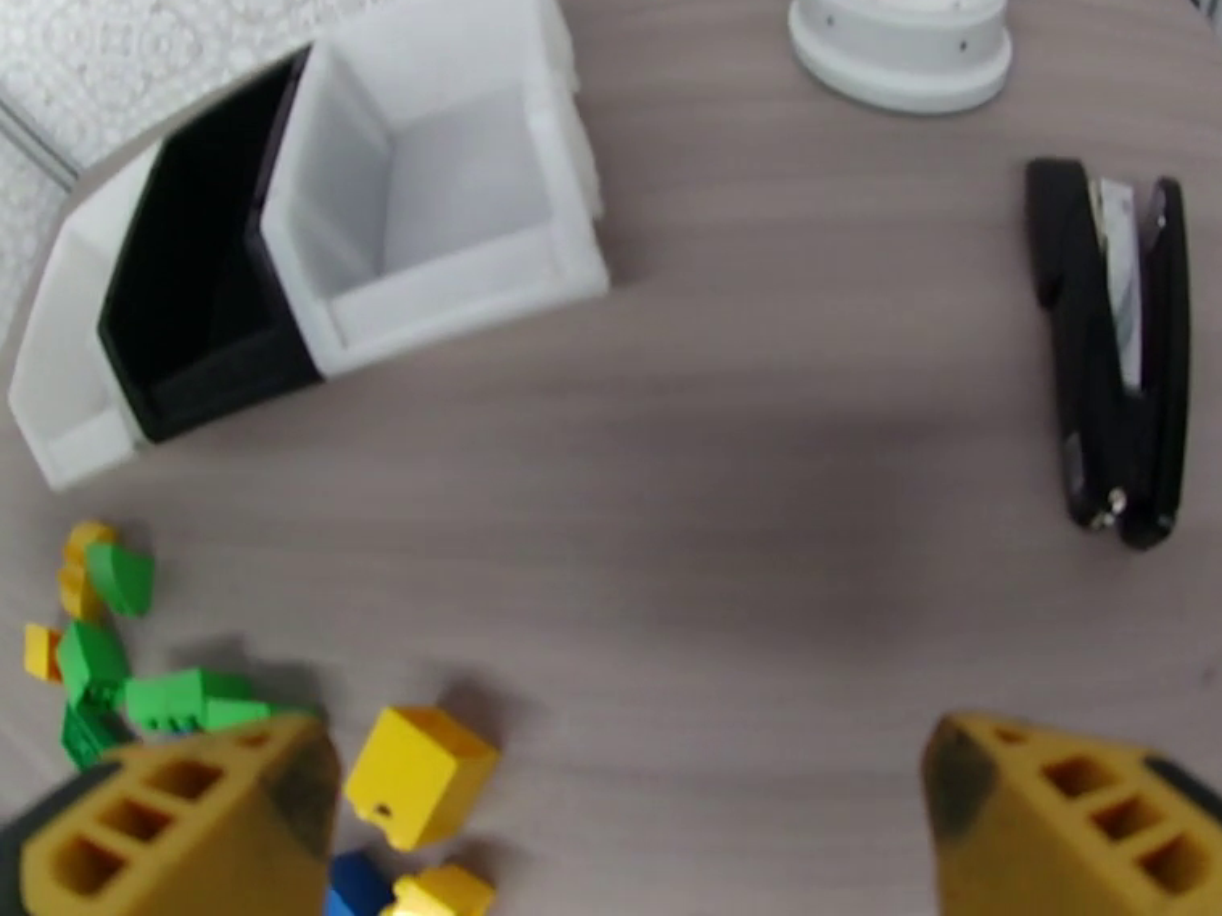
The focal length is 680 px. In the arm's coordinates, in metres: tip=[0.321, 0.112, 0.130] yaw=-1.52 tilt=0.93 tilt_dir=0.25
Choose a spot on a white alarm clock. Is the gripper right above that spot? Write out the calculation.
White alarm clock: pixel (895, 20)
Going straight down, the gripper lands at: (744, 742)
Error right in the picture ≈ 0.095 m
Error up in the picture ≈ 0.256 m
Picture right, in the arm's axes = (cos(yaw), sin(yaw)) = (cos(-1.52), sin(-1.52)) = (0.051, -0.999)
Picture up, in the arm's axes = (-sin(yaw), cos(yaw)) = (0.999, 0.051)
Move = error right * picture right + error up * picture up = 0.095 * (0.051, -0.999) + 0.256 * (0.999, 0.051) = (0.261, -0.082) m
Target = tip + move = (0.321, 0.112) + (0.261, -0.082) = (0.582, 0.030) m
Distance to move = sqrt(0.261^2 + (-0.082)^2) = 0.274 m
Lined up (within 0.02 m)? 0.274 >= 0.02, so no
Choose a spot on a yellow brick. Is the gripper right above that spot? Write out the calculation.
Yellow brick: pixel (422, 768)
Going straight down, the gripper lands at: (744, 742)
Error right in the picture ≈ -0.094 m
Error up in the picture ≈ -0.011 m
Picture right, in the arm's axes = (cos(yaw), sin(yaw)) = (cos(-1.52), sin(-1.52)) = (0.051, -0.999)
Picture up, in the arm's axes = (-sin(yaw), cos(yaw)) = (0.999, 0.051)
Move = error right * picture right + error up * picture up = -0.094 * (0.051, -0.999) + (-0.011) * (0.999, 0.051) = (-0.016, 0.093) m
Target = tip + move = (0.321, 0.112) + (-0.016, 0.093) = (0.305, 0.205) m
Distance to move = sqrt((-0.016)^2 + 0.093^2) = 0.094 m
Lined up (within 0.02 m)? 0.094 >= 0.02, so no
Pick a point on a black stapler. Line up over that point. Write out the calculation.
Black stapler: pixel (1111, 279)
Going straight down, the gripper lands at: (744, 742)
Error right in the picture ≈ 0.149 m
Error up in the picture ≈ 0.134 m
Picture right, in the arm's axes = (cos(yaw), sin(yaw)) = (cos(-1.52), sin(-1.52)) = (0.051, -0.999)
Picture up, in the arm's axes = (-sin(yaw), cos(yaw)) = (0.999, 0.051)
Move = error right * picture right + error up * picture up = 0.149 * (0.051, -0.999) + 0.134 * (0.999, 0.051) = (0.141, -0.142) m
Target = tip + move = (0.321, 0.112) + (0.141, -0.142) = (0.462, -0.030) m
Distance to move = sqrt(0.141^2 + (-0.142)^2) = 0.200 m
Already lined up (within 0.02 m)? 0.200 >= 0.02, so no
